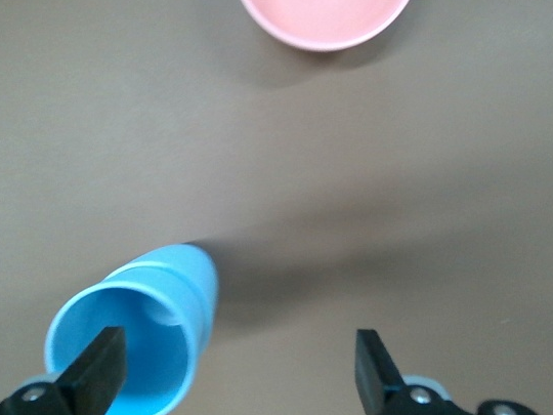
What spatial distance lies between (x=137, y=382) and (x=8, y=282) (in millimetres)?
208

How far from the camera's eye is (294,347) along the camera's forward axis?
372 millimetres

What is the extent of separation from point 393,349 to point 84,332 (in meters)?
0.268

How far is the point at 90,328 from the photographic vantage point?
0.810 ft

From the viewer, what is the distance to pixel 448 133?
1.137 ft

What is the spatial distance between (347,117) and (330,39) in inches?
2.80

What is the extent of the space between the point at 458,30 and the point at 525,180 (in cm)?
14.5

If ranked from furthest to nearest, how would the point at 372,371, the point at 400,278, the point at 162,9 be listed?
the point at 400,278
the point at 162,9
the point at 372,371

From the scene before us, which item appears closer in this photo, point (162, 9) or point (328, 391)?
point (162, 9)

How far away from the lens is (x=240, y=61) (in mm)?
336

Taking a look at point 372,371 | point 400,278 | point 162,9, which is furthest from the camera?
point 400,278

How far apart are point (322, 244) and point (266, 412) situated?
17.0 centimetres

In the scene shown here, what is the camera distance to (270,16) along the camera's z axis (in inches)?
11.75

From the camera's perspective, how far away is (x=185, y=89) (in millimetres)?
340

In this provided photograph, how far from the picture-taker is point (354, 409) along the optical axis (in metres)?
0.380

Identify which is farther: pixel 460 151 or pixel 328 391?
pixel 328 391

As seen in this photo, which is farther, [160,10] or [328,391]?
[328,391]

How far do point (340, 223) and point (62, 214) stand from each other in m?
0.250

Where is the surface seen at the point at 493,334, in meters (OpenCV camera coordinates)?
(0.200, 0.117, 0.371)

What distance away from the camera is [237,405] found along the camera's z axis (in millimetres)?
379

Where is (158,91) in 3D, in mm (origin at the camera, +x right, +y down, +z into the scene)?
(-103, -101, 340)

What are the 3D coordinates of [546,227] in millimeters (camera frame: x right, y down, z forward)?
(243, 18, 358)

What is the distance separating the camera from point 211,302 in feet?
0.951
